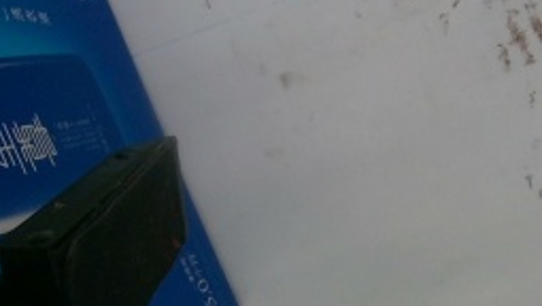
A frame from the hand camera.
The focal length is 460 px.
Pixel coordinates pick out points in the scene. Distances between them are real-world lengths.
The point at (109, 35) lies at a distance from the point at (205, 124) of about 2.6 inches.
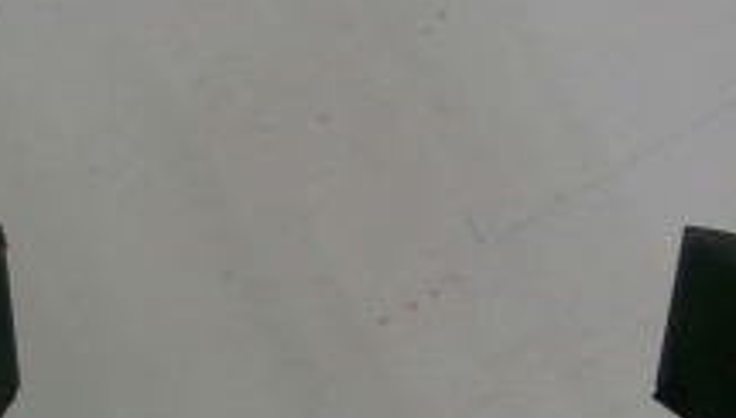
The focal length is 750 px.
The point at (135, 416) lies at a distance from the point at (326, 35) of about 5.9 inches.
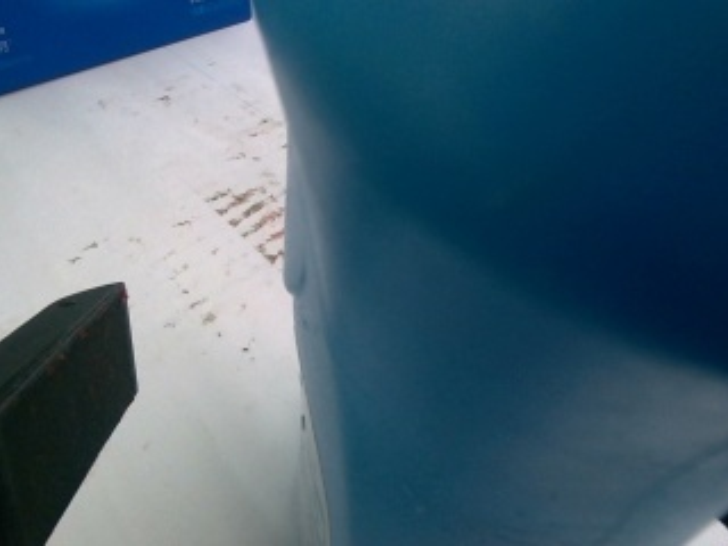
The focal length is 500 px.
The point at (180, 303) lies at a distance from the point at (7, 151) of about 6.7 inches.
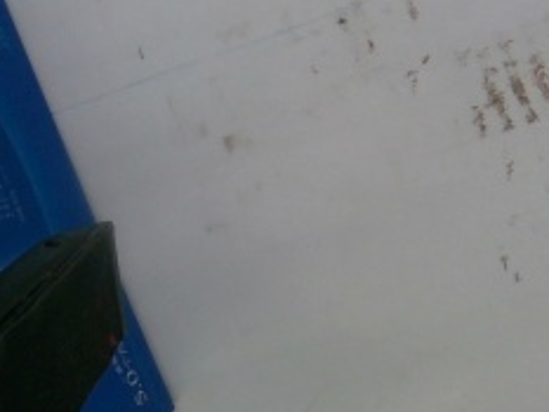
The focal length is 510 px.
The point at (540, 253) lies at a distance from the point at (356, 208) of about 3.6 inches.
